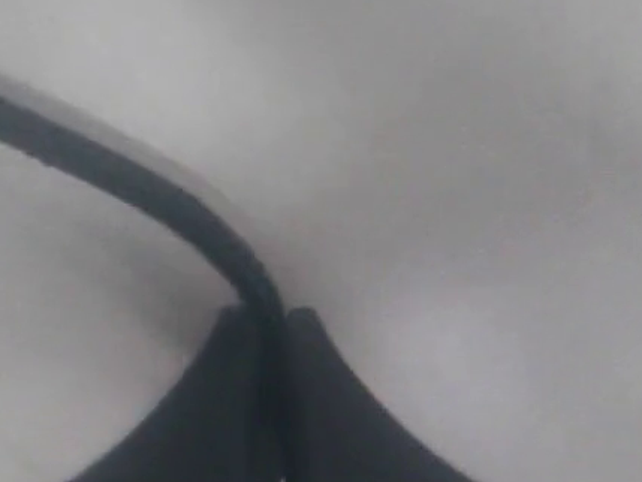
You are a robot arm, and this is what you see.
Does the camera see the spot at pixel 114,464 at a greater distance than the spot at pixel 315,331? Return a boolean.
false
If you stretched a string from the spot at pixel 114,464 straight to the spot at pixel 326,355, how long would it be? Give it in metres. Tell me briefly.
Somewhere around 0.036 meters.
What is the depth value of the spot at pixel 244,334? Give it in metres. Answer in a sentence.
Its depth is about 0.104 meters.
whether the spot at pixel 326,355 is farther from the viewer than the spot at pixel 335,470
Return a boolean.
true
What's the distance to the spot at pixel 350,389 from the camera position? Give it in metres. Answer in a sentence.
The camera is 0.090 meters from the spot at pixel 350,389.
